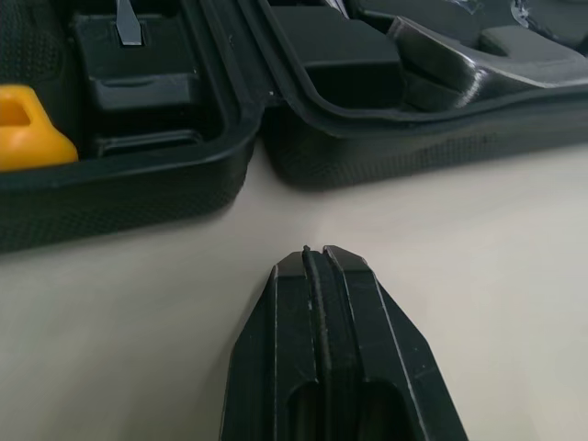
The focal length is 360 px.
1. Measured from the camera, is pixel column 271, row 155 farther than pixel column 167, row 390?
Yes
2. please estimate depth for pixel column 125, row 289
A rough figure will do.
4 inches
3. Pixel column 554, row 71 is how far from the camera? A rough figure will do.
5 inches
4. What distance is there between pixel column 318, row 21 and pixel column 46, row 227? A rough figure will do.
4 inches
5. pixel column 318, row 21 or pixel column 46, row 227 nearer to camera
Pixel column 46, row 227
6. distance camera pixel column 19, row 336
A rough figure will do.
3 inches
